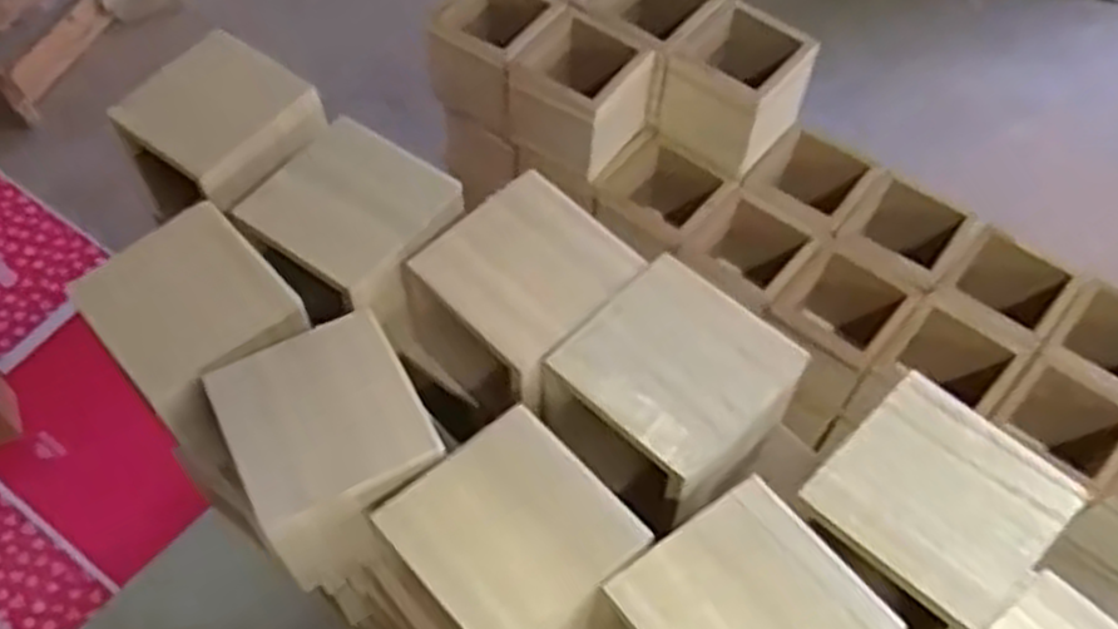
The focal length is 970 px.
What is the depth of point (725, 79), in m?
0.819
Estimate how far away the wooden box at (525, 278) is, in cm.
52.5
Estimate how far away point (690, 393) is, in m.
0.456
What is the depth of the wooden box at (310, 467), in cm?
49.0
